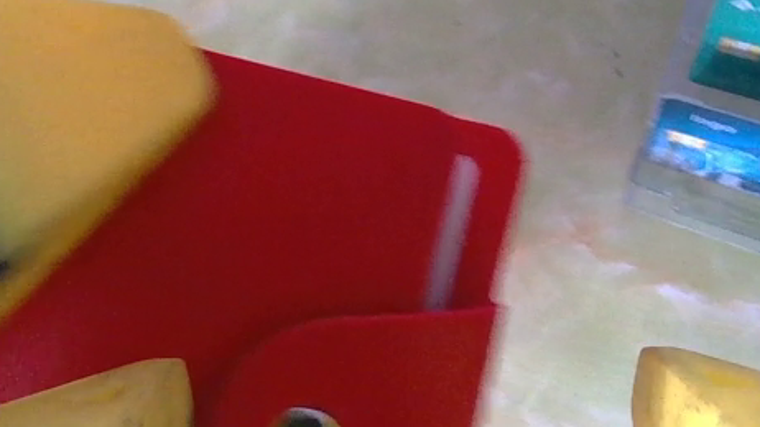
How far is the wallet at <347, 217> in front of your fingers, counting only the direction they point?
0.6 in
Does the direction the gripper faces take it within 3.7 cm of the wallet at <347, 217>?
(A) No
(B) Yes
B
